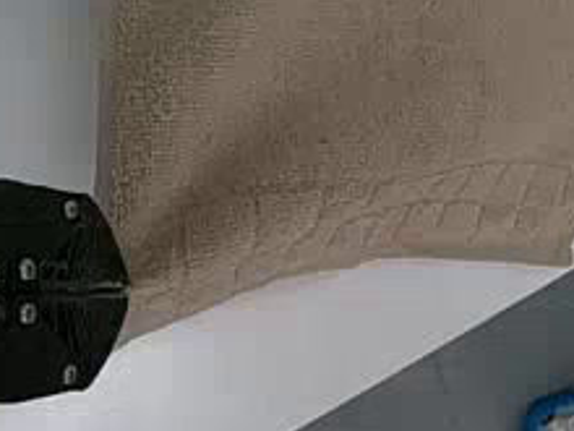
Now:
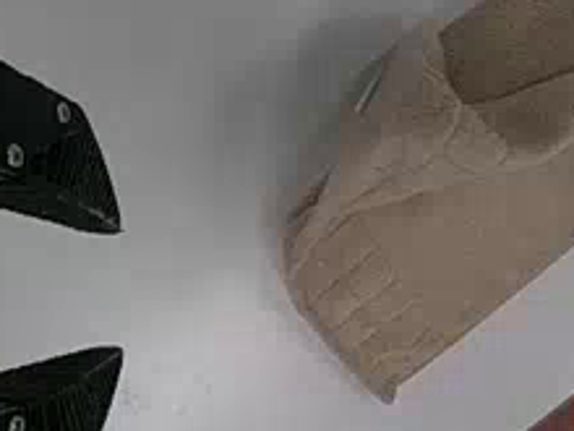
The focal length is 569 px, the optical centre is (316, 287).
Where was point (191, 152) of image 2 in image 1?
out of view
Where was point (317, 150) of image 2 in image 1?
out of view
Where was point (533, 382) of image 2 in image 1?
[260, 378]
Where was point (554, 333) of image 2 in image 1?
[285, 305]
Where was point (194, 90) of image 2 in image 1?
out of view
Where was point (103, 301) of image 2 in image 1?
out of view
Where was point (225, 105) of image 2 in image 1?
out of view
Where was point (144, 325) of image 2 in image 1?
out of view
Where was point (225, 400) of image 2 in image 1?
out of view
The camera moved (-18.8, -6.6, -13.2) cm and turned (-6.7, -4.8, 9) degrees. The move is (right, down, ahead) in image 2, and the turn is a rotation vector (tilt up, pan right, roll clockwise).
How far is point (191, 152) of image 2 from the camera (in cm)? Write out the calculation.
In image 1: out of view, so can't triangulate
Depth ≈ 28.1 cm
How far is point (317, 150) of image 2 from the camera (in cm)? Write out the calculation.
In image 1: out of view, so can't triangulate
Depth ≈ 30.5 cm
